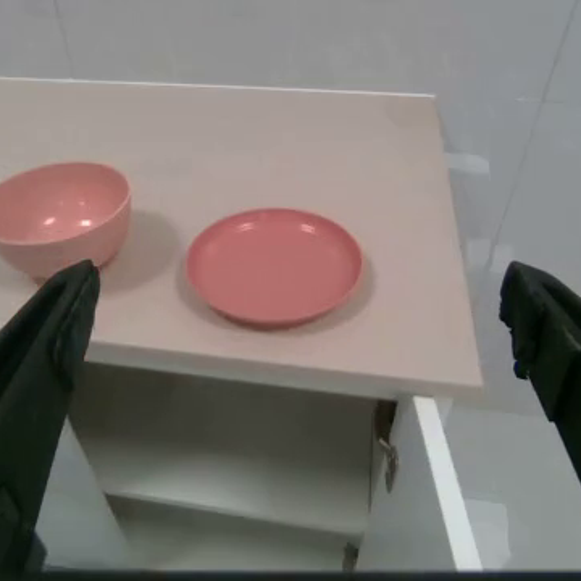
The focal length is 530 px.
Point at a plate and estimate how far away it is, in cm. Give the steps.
Position in the image: (275, 259)
Endpoints: (186, 267), (360, 267)
Apparent size = 360 - 186 = 174 px
True size ~ 16.4 cm
Depth = focal length * true size / apparent size = 530 * 16.4 / 174 = 50.0 cm
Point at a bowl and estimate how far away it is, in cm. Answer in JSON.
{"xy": [52, 215], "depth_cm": 55.8}
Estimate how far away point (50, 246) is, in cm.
43.9
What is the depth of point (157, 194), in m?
0.627
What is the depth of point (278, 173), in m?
0.657
